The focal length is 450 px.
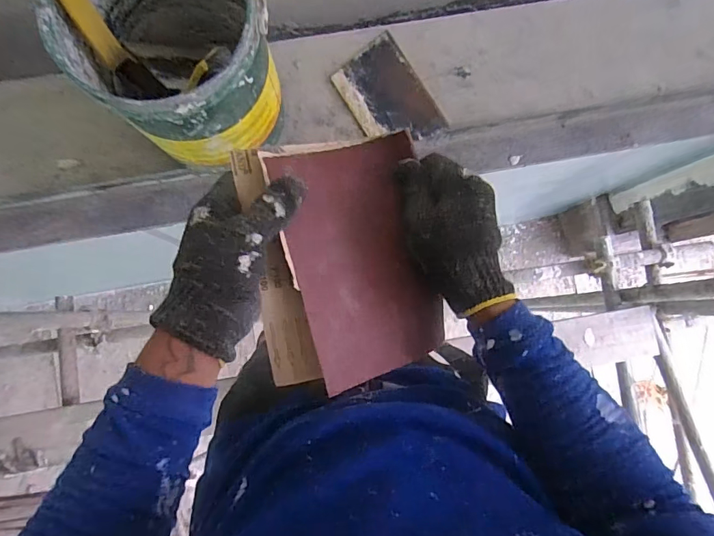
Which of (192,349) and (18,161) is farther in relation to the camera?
(18,161)

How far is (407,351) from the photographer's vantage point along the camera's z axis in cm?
39.9

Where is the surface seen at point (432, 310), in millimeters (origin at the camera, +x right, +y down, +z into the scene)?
(70, 39, 423)

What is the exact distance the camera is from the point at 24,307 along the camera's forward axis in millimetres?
1488

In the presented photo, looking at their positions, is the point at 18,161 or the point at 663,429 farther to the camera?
the point at 663,429

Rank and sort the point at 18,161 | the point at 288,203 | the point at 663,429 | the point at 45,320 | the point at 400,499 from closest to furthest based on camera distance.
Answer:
the point at 400,499 < the point at 288,203 < the point at 18,161 < the point at 45,320 < the point at 663,429

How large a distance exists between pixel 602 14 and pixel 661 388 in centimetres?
128.4

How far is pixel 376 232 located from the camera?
15.82 inches

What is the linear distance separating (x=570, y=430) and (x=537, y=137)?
2.061 feet

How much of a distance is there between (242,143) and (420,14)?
405mm

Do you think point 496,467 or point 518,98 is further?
point 518,98

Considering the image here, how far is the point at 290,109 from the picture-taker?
580 millimetres

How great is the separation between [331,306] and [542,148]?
0.636m

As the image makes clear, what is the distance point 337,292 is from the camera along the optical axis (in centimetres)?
38.0

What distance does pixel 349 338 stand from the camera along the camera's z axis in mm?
380

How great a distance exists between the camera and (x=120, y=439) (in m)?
0.291

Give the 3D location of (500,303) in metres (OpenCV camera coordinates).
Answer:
(0.115, 0.028, 0.363)

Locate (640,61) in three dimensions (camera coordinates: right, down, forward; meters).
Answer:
(0.371, -0.270, 0.593)

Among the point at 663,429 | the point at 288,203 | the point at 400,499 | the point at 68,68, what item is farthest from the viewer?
the point at 663,429

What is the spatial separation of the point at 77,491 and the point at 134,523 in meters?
0.040

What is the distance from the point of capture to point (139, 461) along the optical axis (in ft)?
0.962

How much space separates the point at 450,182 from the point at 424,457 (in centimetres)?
21.1

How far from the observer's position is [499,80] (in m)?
0.585
